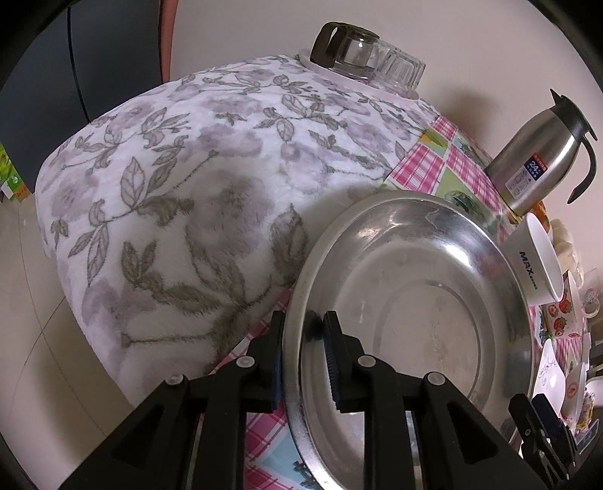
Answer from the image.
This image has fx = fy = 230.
* **distance from camera to the spot at [354, 438]:** 3.9 inches.
* **depth at the spot at [468, 278]:** 6.5 inches.
* **line length the spot at [394, 231] to the spot at [354, 438]:** 5.5 inches.
* **nearer of the spot at [451, 115] and the spot at [367, 99]:** The spot at [367, 99].
* **deeper object, the spot at [220, 269] vs the spot at [394, 231]:** The spot at [394, 231].
* **range to the spot at [470, 311]:** 6.1 inches.
